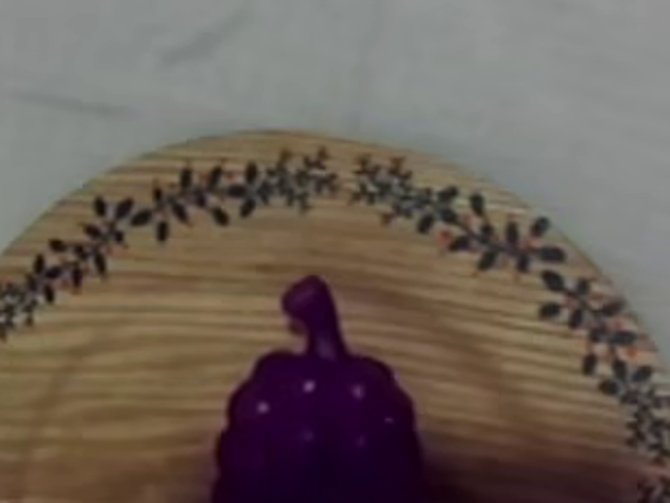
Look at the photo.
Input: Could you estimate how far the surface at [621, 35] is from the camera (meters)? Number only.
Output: 0.289
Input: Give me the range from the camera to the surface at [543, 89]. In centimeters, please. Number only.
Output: 29.3
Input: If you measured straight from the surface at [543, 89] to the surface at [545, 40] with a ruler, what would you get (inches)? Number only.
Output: 0.8
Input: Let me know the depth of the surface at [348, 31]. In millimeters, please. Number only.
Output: 305
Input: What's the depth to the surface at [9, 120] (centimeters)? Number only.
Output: 32.2
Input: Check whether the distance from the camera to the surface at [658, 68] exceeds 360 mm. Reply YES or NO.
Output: NO
